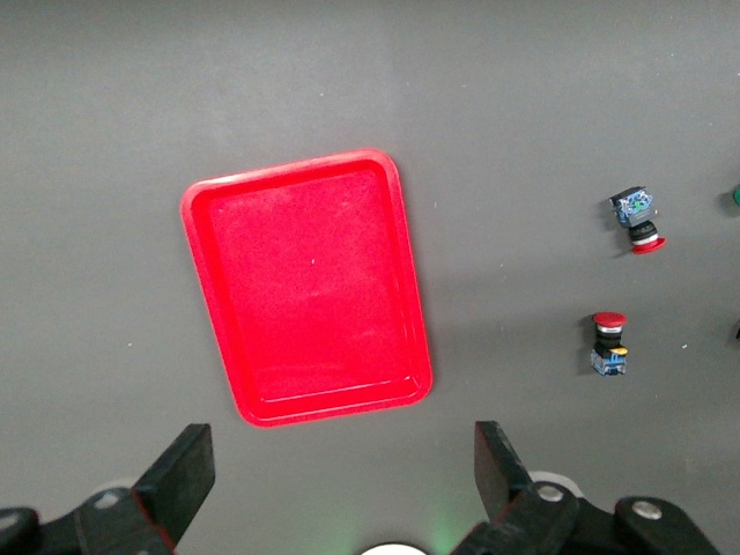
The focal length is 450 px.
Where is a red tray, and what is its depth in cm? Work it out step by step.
Location: (302, 249)
Edge pixels: (284, 165), (333, 415)
Apparent size = √((333 - 284)² + (415 - 165)²) = 255 px
Real size ≈ 33.4 cm
Distance from the camera = focal length × real size / apparent size = 450 × 33.4 / 255 = 58.9 cm
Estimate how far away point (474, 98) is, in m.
0.532
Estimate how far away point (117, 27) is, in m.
0.516
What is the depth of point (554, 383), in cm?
62.1
